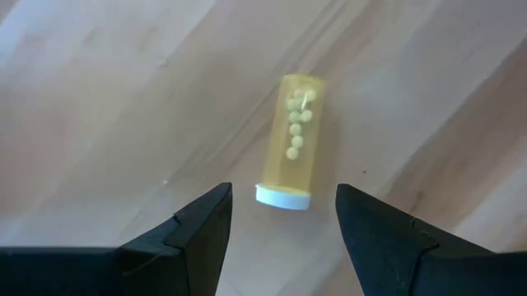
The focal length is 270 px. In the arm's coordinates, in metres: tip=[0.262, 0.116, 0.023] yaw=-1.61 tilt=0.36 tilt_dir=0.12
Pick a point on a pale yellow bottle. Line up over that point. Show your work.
Pale yellow bottle: at (284, 187)
Spot straight below the gripper: (287, 185)
Gap right in the picture ≈ -0.002 m
Gap up in the picture ≈ -0.001 m
Picture right, in the arm's axes = (cos(yaw), sin(yaw)) = (cos(-1.61), sin(-1.61)) = (-0.039, -0.999)
Picture up, in the arm's axes = (-sin(yaw), cos(yaw)) = (0.999, -0.039)
Move = gap right × picture right + gap up × picture up = -0.002 × (-0.039, -0.999) + (-0.001) × (0.999, -0.039) = (-0.001, 0.002) m
Target = tip + move = (0.262, 0.116) + (-0.001, 0.002) = (0.261, 0.118) m
Length of the move = √((-0.001)² + 0.002²) = 0.002 m
Already lined up (within 0.02 m)? 0.002 < 0.02, so yes
